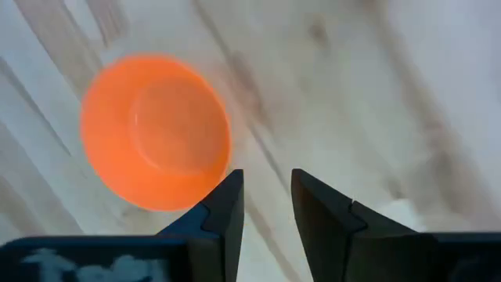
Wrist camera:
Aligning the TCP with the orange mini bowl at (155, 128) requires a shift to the left.
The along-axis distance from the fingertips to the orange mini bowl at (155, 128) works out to 12.6 centimeters.
